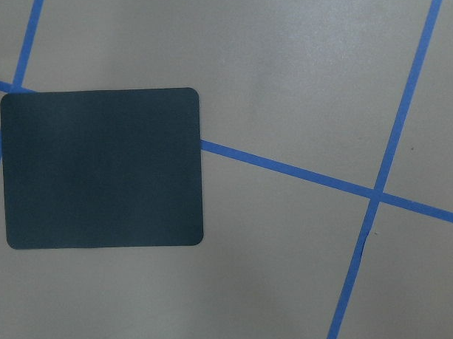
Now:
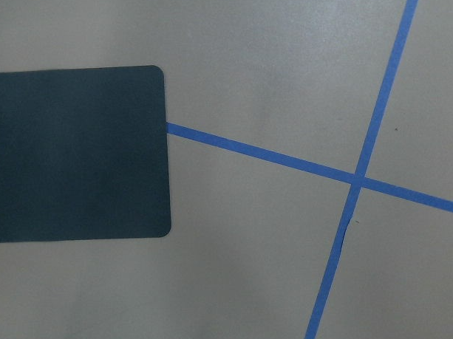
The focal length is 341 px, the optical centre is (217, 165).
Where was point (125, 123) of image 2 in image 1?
[162, 140]
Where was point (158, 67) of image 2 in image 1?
[193, 89]
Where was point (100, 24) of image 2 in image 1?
[142, 49]
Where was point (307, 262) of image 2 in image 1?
[328, 271]
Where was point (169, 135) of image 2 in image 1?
[203, 151]
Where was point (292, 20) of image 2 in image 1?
[317, 48]
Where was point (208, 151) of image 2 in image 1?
[239, 166]
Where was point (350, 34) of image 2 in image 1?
[370, 61]
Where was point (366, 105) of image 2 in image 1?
[385, 126]
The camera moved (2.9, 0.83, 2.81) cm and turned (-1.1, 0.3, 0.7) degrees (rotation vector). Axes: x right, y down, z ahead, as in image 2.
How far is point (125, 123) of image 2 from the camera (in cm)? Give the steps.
Same point in image 1: (162, 140)
Lens distortion: small
With the camera's turn undone = (162, 140) rotated by (1.1, -0.3, -0.7) degrees = (160, 134)
Shift in x = 160 - 125 = 35 px
Pixels from centre = 160 - 217 = -57 px
Depth = (focal length * move right - pixels from centre * move ahead) / shift = (341 * 2.9 - (-57) * 2.81) / 35 = (988.9 - (-160.17)) / 35 = 1149.07 / 35 = 32.8 cm
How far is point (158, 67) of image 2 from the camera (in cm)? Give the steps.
Same point in image 1: (193, 89)
Lens distortion: small
With the camera's turn undone = (193, 89) rotated by (1.1, -0.3, -0.7) degrees = (190, 82)
Shift in x = 190 - 158 = 32 px
Pixels from centre = 190 - 217 = -27 px
Depth = (focal length * move right - pixels from centre * move ahead) / shift = (341 * 2.9 - (-27) * 2.81) / 32 = (988.9 - (-75.87)) / 32 = 1064.77 / 32 = 33.3 cm
